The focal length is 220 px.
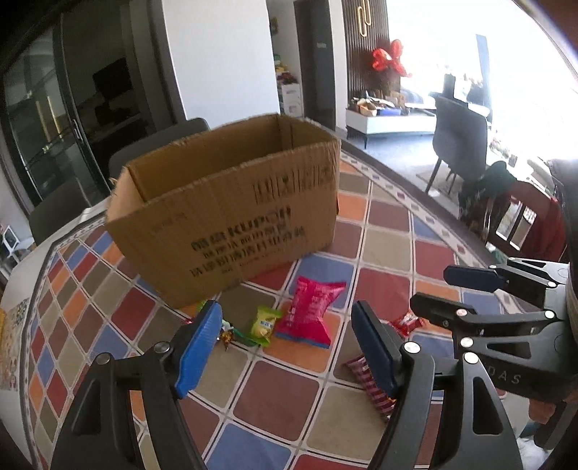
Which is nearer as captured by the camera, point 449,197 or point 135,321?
point 135,321

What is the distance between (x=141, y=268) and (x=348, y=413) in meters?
0.24

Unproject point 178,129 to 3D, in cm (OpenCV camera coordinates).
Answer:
(-33.4, -36.0, 56.3)

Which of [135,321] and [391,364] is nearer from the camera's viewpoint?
[391,364]

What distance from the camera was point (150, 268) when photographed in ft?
0.61

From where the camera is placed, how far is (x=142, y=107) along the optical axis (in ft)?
3.46

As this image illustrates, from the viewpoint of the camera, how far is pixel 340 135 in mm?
2446

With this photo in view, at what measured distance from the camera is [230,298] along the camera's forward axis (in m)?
0.26

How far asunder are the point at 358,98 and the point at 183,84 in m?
1.85

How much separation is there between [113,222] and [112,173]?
1.952 ft

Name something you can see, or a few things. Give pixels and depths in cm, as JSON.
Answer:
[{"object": "big brown cardboard box", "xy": [231, 213], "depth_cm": 18.9}, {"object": "small yellow-green packet", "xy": [266, 324], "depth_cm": 21.5}, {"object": "pink snack bag", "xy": [307, 311], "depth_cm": 20.7}]

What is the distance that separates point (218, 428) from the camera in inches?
5.99

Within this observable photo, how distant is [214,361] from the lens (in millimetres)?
203

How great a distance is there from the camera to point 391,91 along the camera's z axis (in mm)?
1938

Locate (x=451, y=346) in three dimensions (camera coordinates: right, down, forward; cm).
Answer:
(18.2, 11.1, 17.7)

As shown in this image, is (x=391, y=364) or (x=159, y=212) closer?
(x=391, y=364)

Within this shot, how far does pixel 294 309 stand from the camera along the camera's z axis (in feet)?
0.70

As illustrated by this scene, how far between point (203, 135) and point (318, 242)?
207mm
